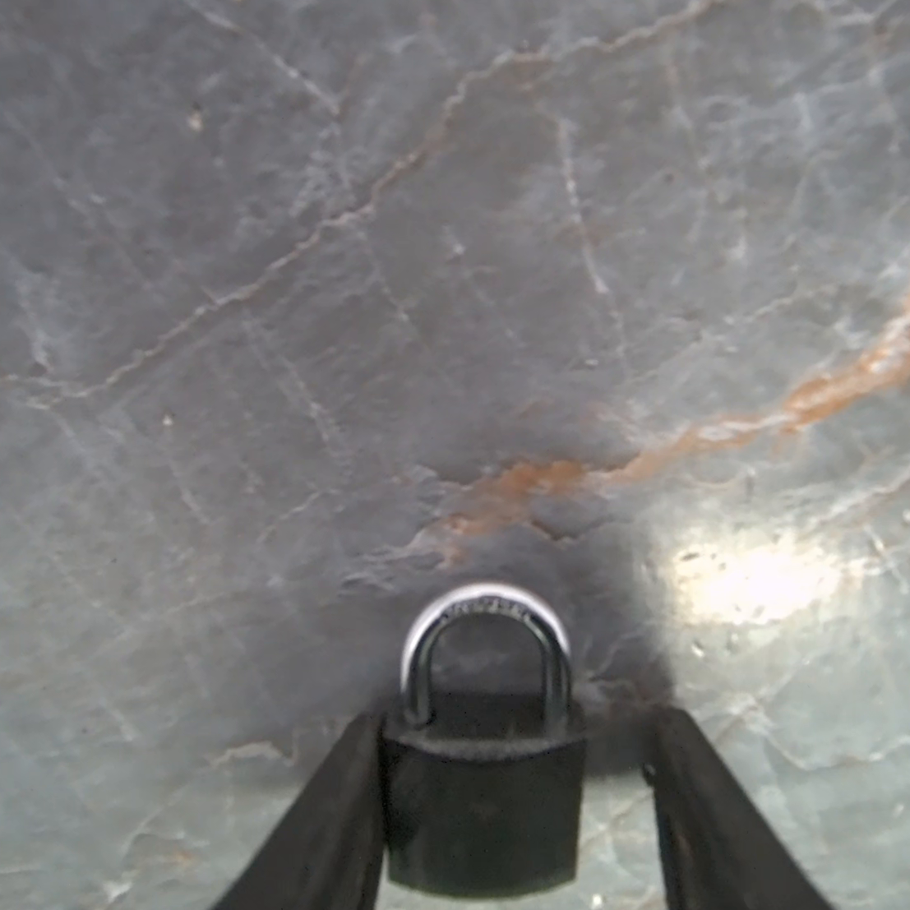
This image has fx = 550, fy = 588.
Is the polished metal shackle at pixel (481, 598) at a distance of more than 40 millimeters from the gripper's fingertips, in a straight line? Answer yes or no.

No

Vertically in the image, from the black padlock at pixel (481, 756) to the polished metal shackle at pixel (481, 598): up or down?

Up

